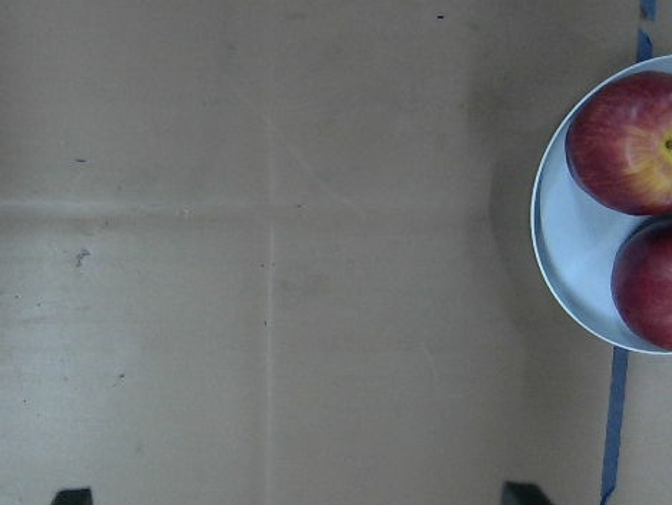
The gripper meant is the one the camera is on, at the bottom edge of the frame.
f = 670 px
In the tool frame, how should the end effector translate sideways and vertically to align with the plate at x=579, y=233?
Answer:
Right by 19.5 centimetres; up by 5.0 centimetres.
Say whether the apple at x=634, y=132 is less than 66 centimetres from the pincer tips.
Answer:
Yes.
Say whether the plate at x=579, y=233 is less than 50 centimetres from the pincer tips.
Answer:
Yes.
